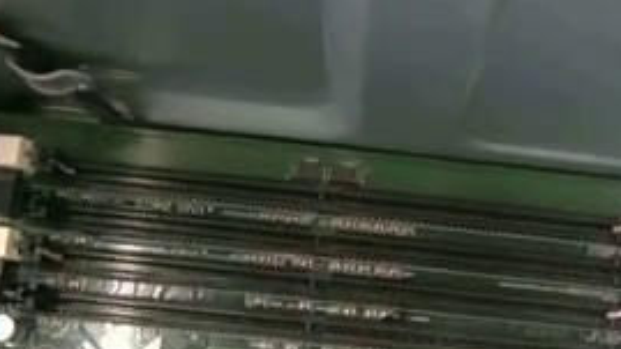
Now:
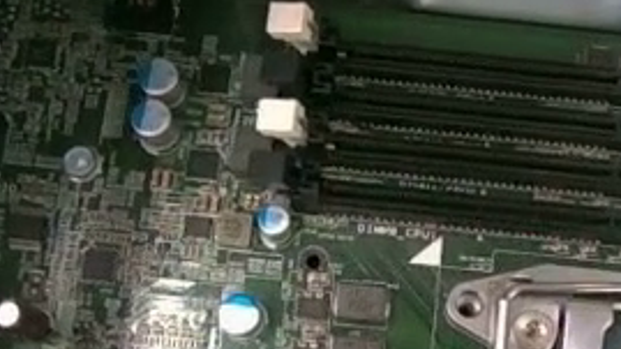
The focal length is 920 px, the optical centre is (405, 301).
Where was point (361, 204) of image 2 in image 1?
[88, 308]
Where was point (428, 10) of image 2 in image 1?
[156, 124]
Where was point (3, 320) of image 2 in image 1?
out of view
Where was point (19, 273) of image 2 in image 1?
out of view
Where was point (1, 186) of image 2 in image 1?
out of view
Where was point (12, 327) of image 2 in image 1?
out of view
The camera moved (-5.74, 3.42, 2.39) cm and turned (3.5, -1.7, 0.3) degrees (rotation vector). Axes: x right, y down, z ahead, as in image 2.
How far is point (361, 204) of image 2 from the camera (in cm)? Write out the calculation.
Match in image 1: (88, 308)
Lens distortion: small
Corrected for the turn = (88, 308) rotated by (-3.5, 1.7, -0.3) degrees = (118, 366)
Parallax in x = 118 - 361 = -243 px
Pixels from centre = 118 - 405 = -287 px
Depth = (focal length * move right - pixels from centre * move ahead) / parallax = (920 * (-5.74) - (-287) * 2.39) / (-243) = (-5280.8 - (-685.93)) / (-243) = -4594.87 / (-243) = 18.9 cm
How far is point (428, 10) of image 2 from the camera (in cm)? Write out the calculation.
Match in image 1: (156, 124)
Lens distortion: small
Corrected for the turn = (156, 124) rotated by (-3.5, 1.7, -0.3) degrees = (187, 184)
Parallax in x = 187 - 428 = -241 px
Pixels from centre = 187 - 405 = -218 px
Depth = (focal length * move right - pixels from centre * move ahead) / parallax = (920 * (-5.74) - (-218) * 2.39) / (-241) = (-5280.8 - (-521.02)) / (-241) = -4759.78 / (-241) = 19.8 cm
